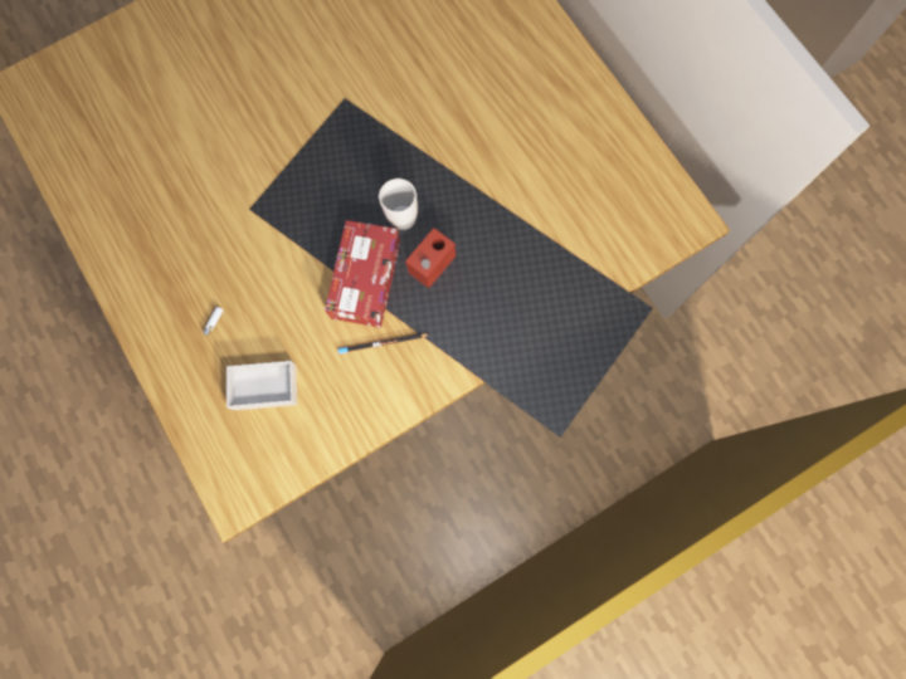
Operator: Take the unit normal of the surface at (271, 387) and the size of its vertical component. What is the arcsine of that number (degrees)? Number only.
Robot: 90
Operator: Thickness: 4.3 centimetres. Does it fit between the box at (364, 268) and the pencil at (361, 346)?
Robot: no
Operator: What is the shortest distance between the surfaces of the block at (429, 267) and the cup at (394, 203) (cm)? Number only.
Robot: 3.9
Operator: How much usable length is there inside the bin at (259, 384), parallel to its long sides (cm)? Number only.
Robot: 9.1
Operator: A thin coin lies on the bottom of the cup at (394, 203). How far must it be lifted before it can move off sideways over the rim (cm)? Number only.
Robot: 7.9
